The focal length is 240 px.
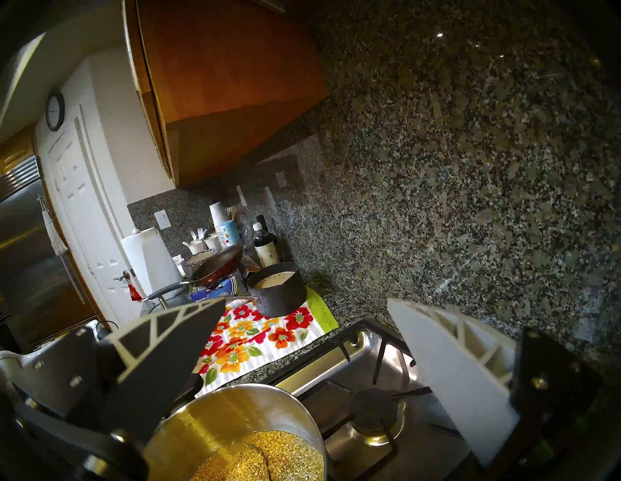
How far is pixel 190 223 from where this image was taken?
1.501 m

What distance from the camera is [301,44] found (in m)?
0.370

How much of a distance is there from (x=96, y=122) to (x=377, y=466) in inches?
76.33

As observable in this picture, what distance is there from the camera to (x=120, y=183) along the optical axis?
1.293 m

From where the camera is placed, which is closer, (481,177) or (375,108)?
(481,177)

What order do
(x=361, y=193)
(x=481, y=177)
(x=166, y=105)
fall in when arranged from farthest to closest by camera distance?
(x=361, y=193) → (x=166, y=105) → (x=481, y=177)

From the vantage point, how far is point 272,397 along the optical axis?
0.828 ft

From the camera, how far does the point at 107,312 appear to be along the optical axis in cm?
181.0

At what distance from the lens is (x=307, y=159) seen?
1.819ft

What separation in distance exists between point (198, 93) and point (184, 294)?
750 mm

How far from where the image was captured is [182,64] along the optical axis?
289 millimetres

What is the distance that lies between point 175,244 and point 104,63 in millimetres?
1259

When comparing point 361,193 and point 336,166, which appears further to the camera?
point 336,166

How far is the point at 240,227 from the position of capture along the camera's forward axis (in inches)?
53.72

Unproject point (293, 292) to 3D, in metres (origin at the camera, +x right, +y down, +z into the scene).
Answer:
(-0.033, 0.138, 0.609)

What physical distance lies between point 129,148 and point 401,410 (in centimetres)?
175.7

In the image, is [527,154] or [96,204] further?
[96,204]

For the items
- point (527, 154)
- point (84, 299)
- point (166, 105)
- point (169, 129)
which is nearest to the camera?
point (527, 154)

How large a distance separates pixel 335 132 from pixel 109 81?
65.09 inches

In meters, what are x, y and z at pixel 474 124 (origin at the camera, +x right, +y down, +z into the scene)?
(0.185, -0.125, 0.230)

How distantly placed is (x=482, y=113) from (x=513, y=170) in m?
0.069

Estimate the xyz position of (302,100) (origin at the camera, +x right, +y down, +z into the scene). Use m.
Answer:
(-0.007, -0.243, 0.397)

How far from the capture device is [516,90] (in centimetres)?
17.8
